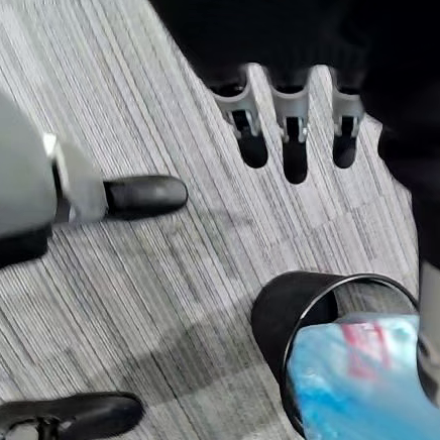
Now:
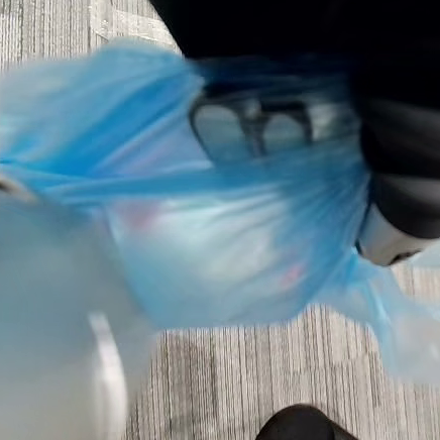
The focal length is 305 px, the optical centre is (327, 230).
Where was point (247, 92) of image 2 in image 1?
moved
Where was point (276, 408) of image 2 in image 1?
[263, 282]
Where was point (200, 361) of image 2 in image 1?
[155, 254]
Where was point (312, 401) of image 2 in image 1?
[300, 267]
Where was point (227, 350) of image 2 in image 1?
[183, 237]
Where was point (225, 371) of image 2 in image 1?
[189, 258]
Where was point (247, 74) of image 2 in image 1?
moved
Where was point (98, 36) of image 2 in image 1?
out of view
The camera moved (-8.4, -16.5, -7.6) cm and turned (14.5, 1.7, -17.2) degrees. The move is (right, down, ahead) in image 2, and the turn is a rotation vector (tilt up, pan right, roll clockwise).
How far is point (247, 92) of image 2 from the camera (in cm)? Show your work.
Same point in image 1: it moved, so can't triangulate
Depth by eye ~ 8.1 cm
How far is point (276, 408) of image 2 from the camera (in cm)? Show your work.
Same point in image 1: (263, 282)
Lens distortion: small
With the camera's turn undone = (263, 282) rotated by (-14.5, -1.7, 17.2) degrees = (223, 341)
Parallax in y = 341 - 408 = -67 px
Pixels from centre = 341 - 230 = 111 px
Depth = (focal length * move down - pixels from centre * move ahead) / parallax = (305 * (-16.5) - 111 * (-7.6)) / (-67) = (-5032.5 - (-843.6)) / (-67) = -4188.9 / (-67) = 62.5 cm
